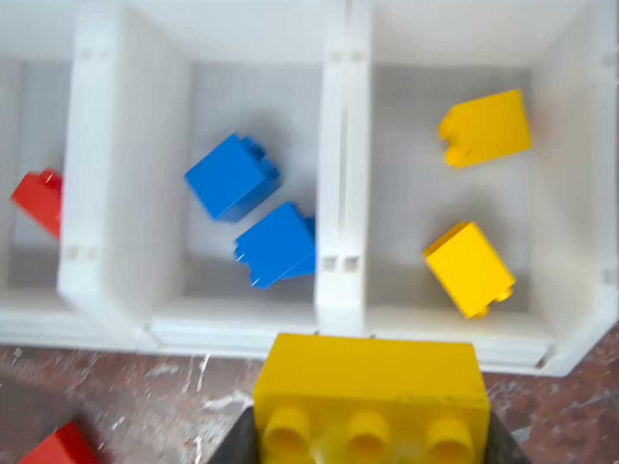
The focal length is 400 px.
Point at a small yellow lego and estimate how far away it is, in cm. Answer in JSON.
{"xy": [477, 280], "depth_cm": 21.7}
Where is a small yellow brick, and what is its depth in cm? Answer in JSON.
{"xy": [372, 412], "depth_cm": 8.1}
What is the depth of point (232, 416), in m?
0.26
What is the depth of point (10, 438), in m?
0.26
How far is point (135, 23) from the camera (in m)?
0.20
